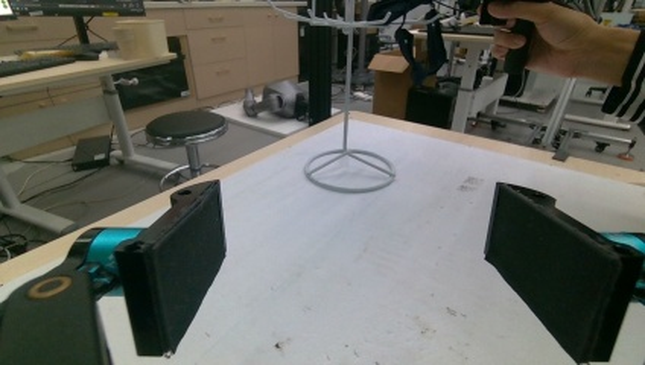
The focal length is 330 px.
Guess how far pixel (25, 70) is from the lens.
114.6 centimeters.

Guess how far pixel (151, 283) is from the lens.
6.0 centimeters.

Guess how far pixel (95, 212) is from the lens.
152.3 centimeters.

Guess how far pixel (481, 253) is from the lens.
34.3 centimeters.

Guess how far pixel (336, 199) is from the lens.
43.2 centimeters.

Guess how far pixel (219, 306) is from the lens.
28.3 centimeters.

